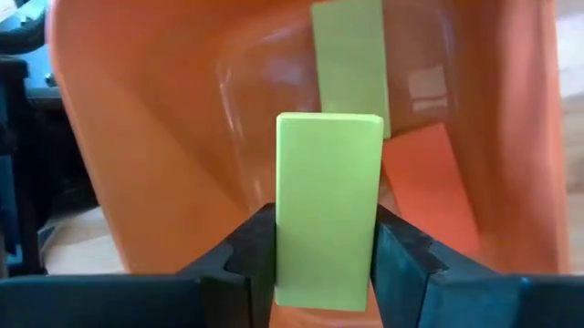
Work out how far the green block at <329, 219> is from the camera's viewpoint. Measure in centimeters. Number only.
8.7
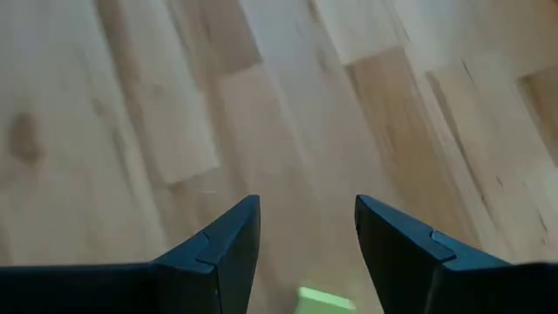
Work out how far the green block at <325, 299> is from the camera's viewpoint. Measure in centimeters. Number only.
14.7
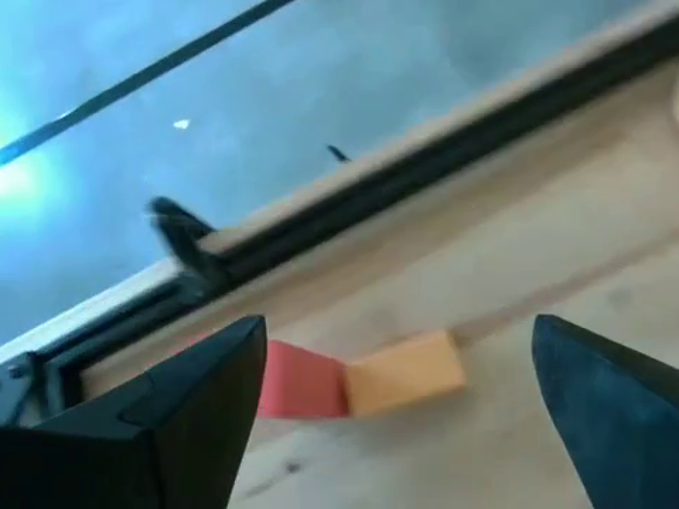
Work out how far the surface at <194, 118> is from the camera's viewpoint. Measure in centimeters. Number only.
150.7
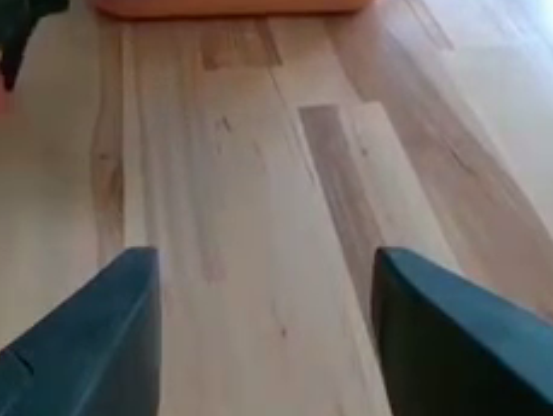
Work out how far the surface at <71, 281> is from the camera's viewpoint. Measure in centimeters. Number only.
30.5
